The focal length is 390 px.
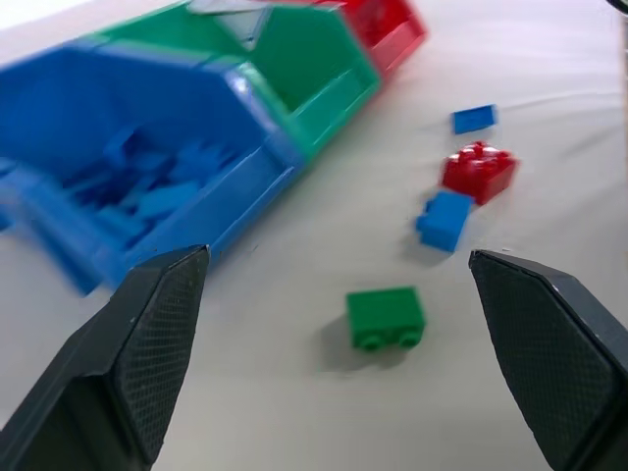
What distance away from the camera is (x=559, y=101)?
0.318m

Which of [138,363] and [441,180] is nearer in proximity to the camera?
[138,363]

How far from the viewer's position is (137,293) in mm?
69

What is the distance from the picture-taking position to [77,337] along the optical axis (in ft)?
0.204

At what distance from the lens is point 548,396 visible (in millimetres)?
69

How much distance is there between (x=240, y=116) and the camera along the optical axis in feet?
0.710

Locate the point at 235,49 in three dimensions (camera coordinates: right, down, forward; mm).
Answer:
(-67, -164, 336)

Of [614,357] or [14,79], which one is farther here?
[14,79]

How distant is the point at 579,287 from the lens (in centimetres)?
7.3

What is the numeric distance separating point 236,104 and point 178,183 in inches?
2.48

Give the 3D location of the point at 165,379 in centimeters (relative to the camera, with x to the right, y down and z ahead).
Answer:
(-2.7, 2.6, 7.1)

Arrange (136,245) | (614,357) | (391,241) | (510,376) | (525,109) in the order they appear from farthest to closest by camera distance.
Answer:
(525,109)
(391,241)
(136,245)
(510,376)
(614,357)

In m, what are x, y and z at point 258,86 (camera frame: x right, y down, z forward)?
(-0.030, -0.084, 0.216)

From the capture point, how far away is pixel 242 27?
327 mm

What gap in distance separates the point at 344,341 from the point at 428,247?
0.248 ft

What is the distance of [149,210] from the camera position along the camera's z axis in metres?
0.208

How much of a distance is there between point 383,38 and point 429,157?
0.131 m

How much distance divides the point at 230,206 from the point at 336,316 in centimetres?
7.4

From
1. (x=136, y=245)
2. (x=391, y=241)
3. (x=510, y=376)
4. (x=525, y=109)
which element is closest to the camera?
(x=510, y=376)

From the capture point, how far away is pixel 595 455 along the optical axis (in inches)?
2.38

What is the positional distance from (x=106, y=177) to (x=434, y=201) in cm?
20.8

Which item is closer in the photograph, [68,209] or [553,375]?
[553,375]

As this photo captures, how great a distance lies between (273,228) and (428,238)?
8.9cm
